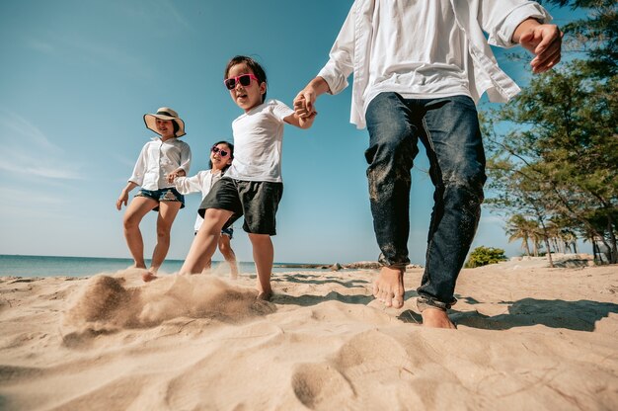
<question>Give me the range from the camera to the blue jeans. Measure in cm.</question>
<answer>149</answer>
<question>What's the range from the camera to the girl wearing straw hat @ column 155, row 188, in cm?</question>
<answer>319</answer>
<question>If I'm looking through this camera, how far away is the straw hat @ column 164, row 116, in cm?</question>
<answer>339</answer>
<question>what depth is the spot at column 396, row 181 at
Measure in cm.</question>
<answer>152</answer>
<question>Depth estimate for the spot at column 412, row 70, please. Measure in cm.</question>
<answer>167</answer>
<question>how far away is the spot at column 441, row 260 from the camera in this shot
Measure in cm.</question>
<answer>146</answer>
